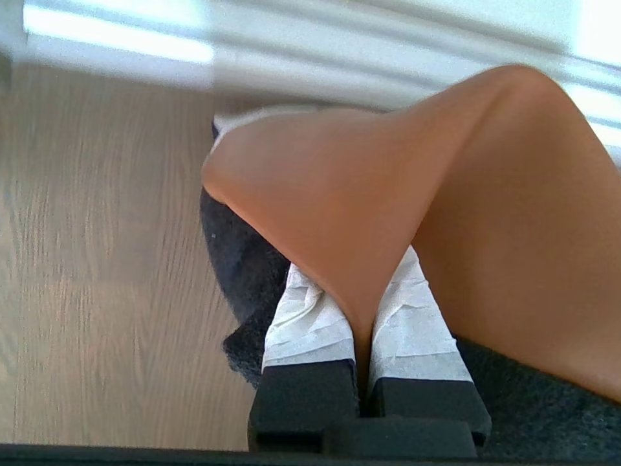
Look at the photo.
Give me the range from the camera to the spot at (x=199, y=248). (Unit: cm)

51.4 cm

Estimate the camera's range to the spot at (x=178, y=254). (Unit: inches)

20.0 in

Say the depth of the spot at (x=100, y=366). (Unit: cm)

50.0 cm

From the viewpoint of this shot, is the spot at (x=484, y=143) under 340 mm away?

Yes

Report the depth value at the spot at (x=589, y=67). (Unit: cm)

53.6 cm

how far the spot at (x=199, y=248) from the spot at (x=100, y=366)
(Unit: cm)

18.4 cm

